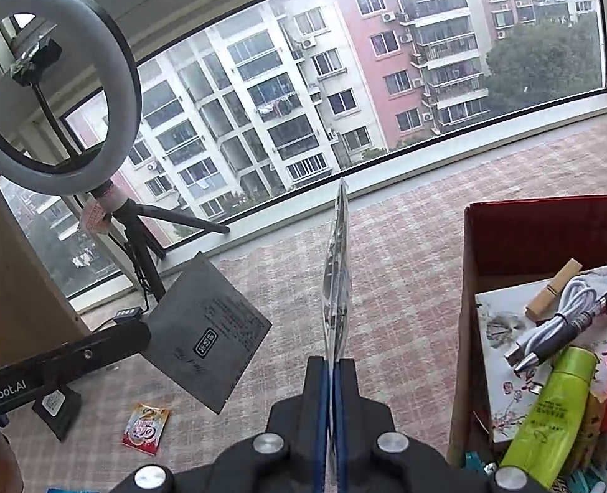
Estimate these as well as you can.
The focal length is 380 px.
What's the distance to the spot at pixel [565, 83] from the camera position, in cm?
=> 48.6 cm
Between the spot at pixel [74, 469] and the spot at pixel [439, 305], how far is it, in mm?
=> 479 mm
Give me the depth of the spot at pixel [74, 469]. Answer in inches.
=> 14.1 in
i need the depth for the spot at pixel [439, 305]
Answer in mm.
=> 348 mm
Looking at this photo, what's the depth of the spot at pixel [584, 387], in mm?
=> 165 mm
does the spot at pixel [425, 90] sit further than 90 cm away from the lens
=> no
